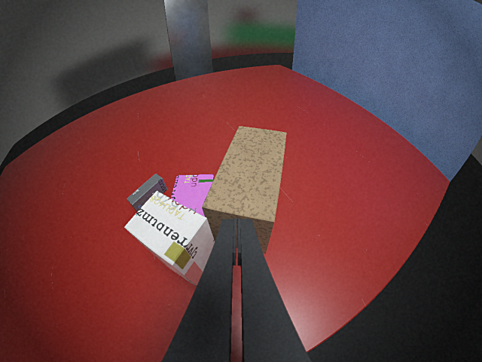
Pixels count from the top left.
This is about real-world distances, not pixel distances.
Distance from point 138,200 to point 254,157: 5.8 inches
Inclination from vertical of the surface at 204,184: 90°
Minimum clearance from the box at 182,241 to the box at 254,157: 0.6 inches
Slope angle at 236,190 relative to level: 0°
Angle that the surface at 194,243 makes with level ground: 90°
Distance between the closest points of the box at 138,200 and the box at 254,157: 3.4 inches
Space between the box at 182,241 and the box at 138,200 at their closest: 3.1 inches
